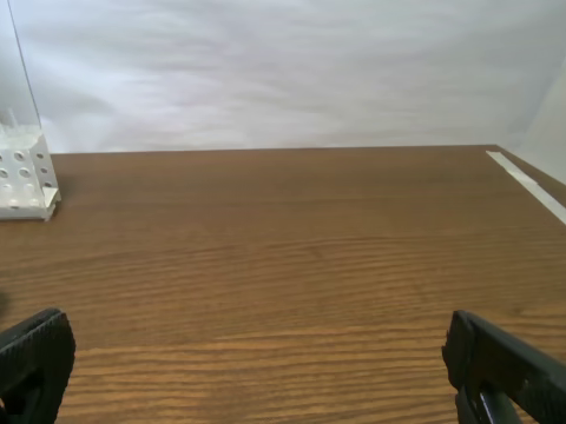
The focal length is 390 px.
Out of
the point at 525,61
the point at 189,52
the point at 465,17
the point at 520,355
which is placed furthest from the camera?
the point at 525,61

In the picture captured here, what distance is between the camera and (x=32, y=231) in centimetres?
40.0

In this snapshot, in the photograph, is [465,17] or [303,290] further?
[465,17]

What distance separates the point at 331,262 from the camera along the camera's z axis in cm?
40.0

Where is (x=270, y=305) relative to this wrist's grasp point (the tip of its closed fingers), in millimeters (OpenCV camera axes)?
(-6, 53, 243)

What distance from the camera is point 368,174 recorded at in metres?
0.583

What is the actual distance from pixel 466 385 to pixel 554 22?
742 millimetres

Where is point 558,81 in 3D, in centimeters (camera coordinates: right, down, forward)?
(47.0, -22.3, 68.6)

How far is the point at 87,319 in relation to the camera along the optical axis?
0.307 m

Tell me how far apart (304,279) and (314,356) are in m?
0.088

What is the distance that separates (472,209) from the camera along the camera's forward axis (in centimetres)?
51.9

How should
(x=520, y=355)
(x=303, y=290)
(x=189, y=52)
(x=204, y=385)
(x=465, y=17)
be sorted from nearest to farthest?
(x=520, y=355) → (x=204, y=385) → (x=303, y=290) → (x=189, y=52) → (x=465, y=17)

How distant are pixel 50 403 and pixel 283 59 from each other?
556 mm

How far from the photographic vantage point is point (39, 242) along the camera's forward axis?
0.386 m

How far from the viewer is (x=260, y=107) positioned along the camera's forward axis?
0.600 metres

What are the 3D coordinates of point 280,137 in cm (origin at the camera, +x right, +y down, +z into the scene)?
(-0.6, -12.2, 63.2)

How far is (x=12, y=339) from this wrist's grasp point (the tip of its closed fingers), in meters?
0.055

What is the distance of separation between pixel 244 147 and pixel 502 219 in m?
0.381

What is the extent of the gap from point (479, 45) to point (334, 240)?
0.429 m

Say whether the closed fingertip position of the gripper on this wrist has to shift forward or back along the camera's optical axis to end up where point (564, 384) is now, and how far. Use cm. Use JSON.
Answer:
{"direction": "back", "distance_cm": 3.2}

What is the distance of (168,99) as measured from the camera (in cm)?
56.2

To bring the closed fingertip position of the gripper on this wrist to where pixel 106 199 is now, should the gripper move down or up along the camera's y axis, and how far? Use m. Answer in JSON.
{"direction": "up", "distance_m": 0.046}

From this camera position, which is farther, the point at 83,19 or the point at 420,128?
the point at 420,128

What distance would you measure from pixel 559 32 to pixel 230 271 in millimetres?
654

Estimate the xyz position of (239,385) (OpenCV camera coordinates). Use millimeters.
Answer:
(-31, 124, 271)

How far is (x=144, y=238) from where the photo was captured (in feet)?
1.335

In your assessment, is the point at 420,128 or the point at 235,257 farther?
the point at 420,128
